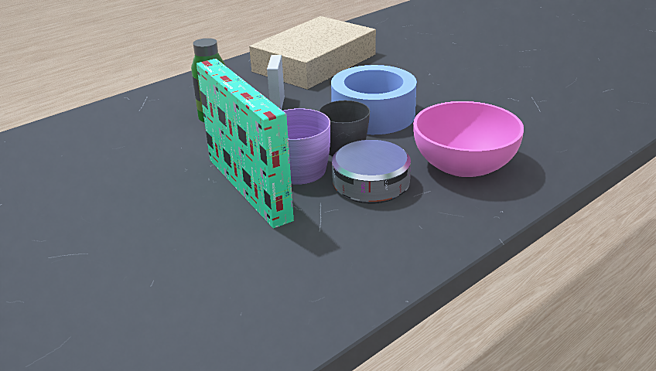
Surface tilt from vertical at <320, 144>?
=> 2°
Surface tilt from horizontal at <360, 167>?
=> 0°
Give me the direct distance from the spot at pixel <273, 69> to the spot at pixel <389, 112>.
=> 0.163 meters
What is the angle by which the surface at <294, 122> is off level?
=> 87°
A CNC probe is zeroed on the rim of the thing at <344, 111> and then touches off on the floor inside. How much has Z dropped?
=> 0.047 meters
